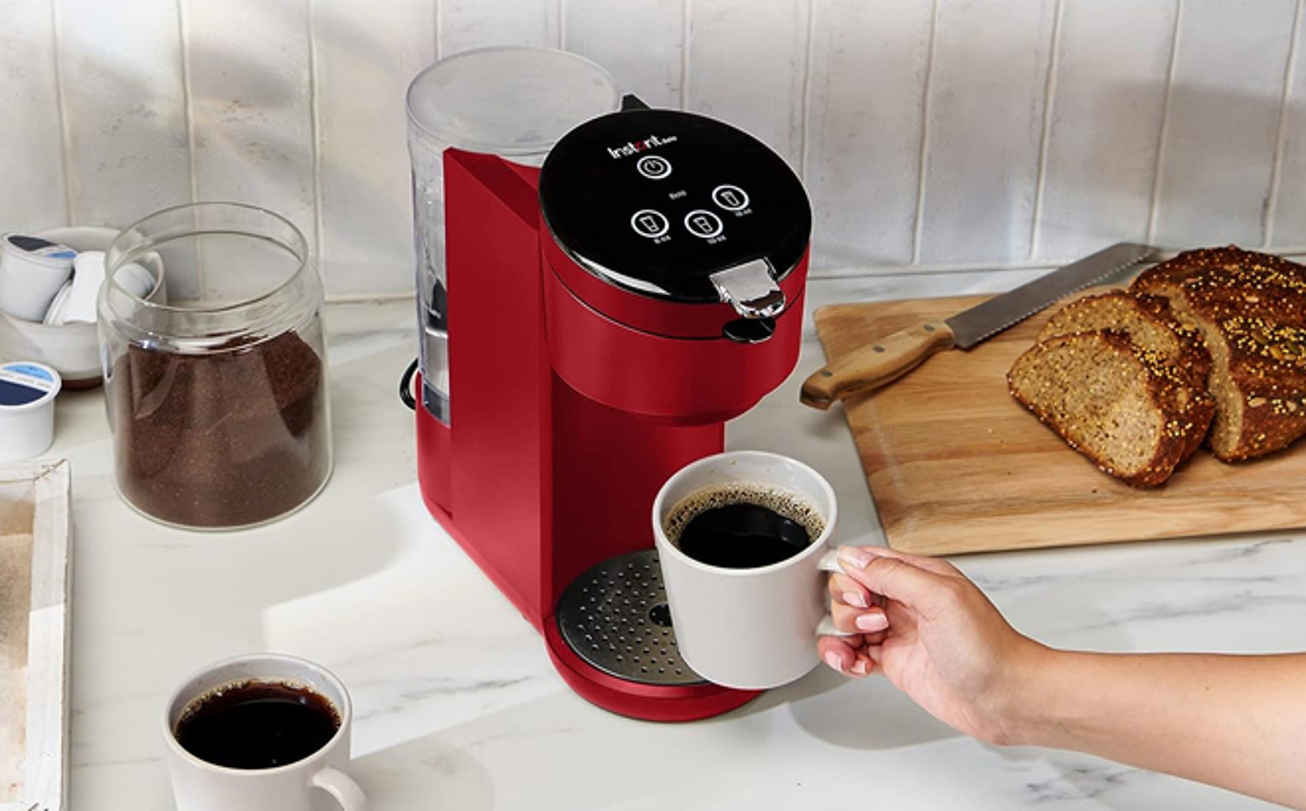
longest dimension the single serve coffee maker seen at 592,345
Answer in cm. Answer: 30.6 cm
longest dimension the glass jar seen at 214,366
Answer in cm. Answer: 16.7 cm
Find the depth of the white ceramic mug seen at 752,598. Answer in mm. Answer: 1180 mm
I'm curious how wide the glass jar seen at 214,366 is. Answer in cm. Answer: 11.2 cm
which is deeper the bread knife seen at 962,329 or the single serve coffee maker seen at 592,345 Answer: The bread knife
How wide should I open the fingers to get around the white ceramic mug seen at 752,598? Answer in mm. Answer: 78 mm
